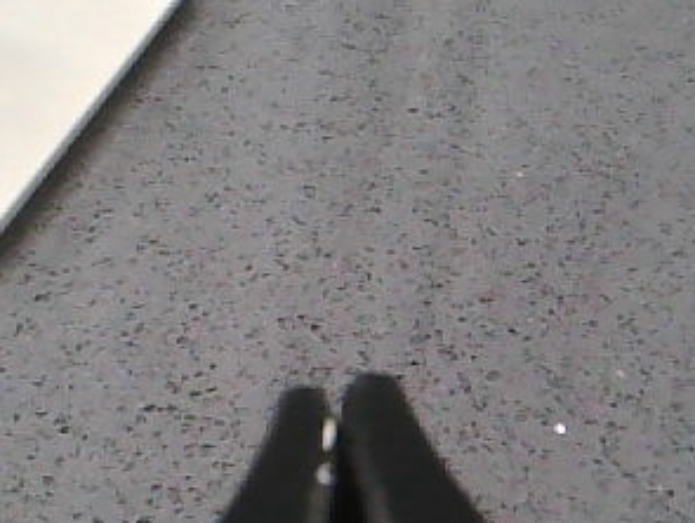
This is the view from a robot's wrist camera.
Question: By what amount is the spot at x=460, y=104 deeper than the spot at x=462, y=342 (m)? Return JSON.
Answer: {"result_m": 0.094}

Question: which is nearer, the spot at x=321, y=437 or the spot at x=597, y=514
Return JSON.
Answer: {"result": "spot at x=321, y=437"}

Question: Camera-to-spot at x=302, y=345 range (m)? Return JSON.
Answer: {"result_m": 0.339}

